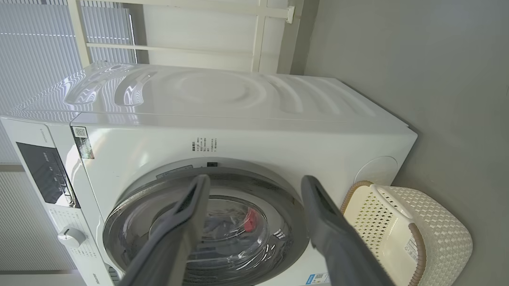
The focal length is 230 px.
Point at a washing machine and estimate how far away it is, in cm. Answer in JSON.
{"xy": [137, 126], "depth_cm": 40.3}
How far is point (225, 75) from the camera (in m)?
0.649
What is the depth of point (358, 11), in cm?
65.1
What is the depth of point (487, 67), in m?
0.357
